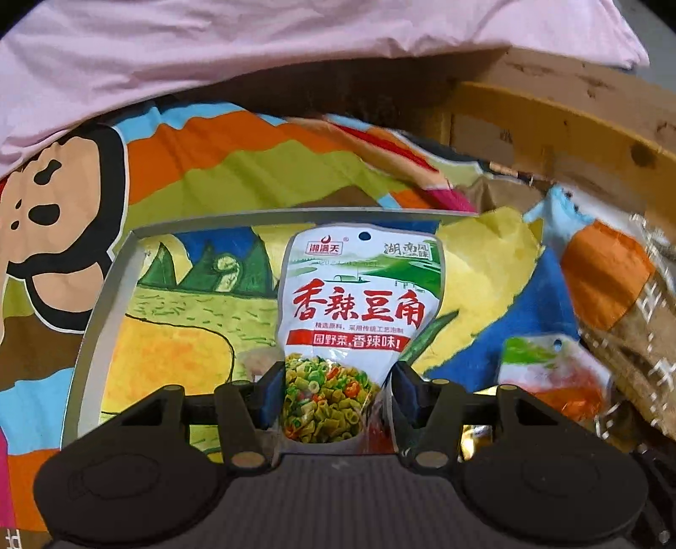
closest to cam between the point at (431, 368) and the point at (511, 87)?
[A] the point at (511, 87)
[B] the point at (431, 368)
B

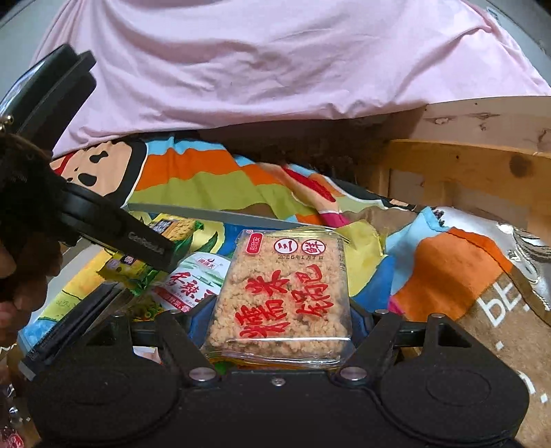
closest to cam between the point at (269, 153) and the point at (259, 191)?
[A] the point at (269, 153)
[B] the point at (259, 191)
B

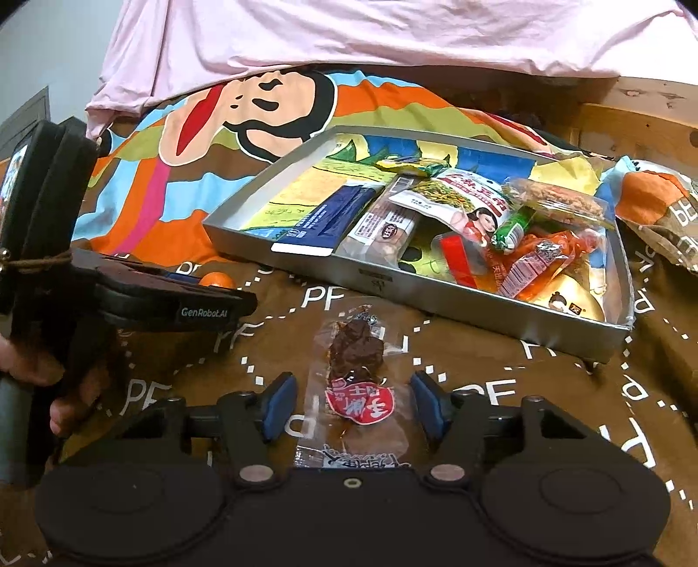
closest to cam between the point at (316, 231) and the point at (158, 72)?
[A] the point at (316, 231)
[B] the point at (158, 72)
A

